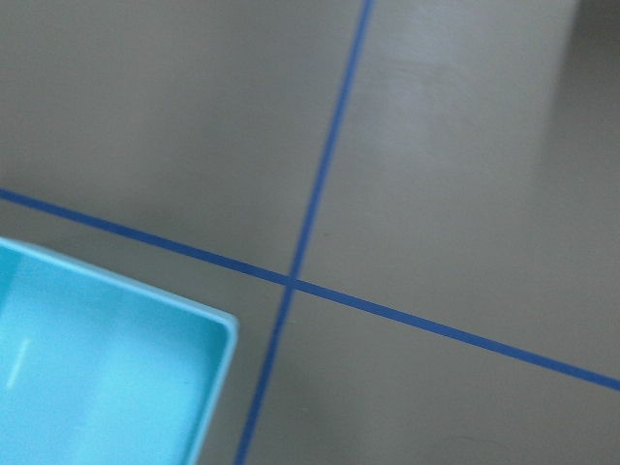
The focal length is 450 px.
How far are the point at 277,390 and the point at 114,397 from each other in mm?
152

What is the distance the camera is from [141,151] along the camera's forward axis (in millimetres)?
430

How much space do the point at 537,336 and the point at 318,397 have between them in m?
0.221

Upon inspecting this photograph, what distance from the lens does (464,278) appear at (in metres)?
0.435

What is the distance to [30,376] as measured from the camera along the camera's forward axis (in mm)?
419

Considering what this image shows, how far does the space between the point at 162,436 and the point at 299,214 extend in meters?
0.244

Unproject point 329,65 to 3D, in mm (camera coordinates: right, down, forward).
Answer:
(19, -162, 438)

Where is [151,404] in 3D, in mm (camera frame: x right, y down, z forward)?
(-148, 162, 418)

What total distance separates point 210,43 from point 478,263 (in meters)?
0.338

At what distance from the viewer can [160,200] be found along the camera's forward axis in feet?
1.407

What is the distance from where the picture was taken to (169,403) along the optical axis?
16.43 inches

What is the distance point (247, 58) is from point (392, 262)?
24.3 centimetres

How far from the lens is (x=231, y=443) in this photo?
42.0 cm

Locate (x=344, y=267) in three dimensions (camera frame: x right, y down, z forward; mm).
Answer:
(33, 36, 431)

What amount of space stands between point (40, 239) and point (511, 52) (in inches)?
19.46

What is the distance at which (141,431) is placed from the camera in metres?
0.416

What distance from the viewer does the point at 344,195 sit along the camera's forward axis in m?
0.433

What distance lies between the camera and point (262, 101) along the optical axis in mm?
435
